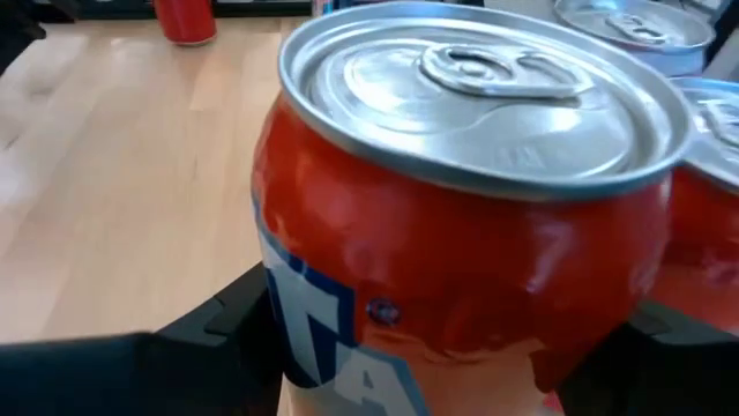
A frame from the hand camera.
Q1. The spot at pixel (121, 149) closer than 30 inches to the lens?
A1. yes

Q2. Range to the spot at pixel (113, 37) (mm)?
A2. 504

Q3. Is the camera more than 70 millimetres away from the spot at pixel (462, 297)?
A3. no

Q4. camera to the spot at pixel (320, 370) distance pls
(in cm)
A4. 6.9

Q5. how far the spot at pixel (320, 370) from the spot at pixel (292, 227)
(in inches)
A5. 1.1

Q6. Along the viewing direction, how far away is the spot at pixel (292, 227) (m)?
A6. 0.062

